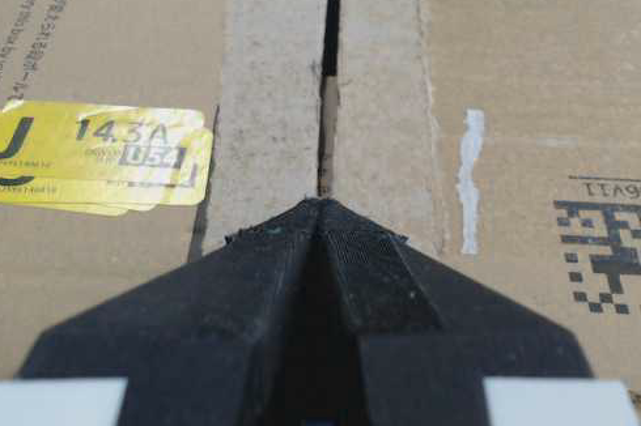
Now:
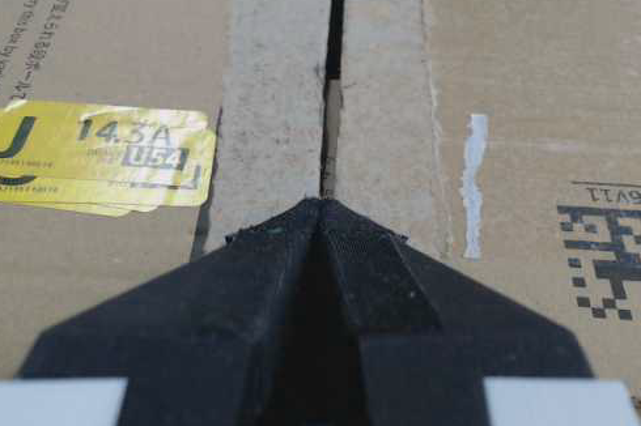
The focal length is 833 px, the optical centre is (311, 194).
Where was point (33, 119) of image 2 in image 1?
[31, 119]
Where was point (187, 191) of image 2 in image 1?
[185, 190]
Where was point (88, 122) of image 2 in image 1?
[86, 121]
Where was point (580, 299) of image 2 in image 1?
[576, 294]
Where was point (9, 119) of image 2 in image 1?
[7, 120]
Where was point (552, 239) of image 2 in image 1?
[549, 234]
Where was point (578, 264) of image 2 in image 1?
[575, 259]
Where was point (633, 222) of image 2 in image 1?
[630, 216]
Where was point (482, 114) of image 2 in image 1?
[478, 110]
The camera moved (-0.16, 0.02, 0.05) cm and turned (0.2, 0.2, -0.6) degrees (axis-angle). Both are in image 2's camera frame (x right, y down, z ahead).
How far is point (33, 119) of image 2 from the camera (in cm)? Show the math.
In image 1: (31, 119)
Lens distortion: small
Without the rotation = (31, 119) rotated by (-0.2, -0.2, 0.6) degrees = (29, 119)
Disparity in x = 29 − 33 = -4 px, too small to triangulate
Depth by eye ≈ 17.5 cm
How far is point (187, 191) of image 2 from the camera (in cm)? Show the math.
In image 1: (185, 190)
Lens distortion: small
Without the rotation = (185, 190) rotated by (-0.2, -0.2, 0.6) degrees = (182, 192)
Disparity in x = 182 − 187 = -5 px, too small to triangulate
Depth by eye ≈ 16.7 cm
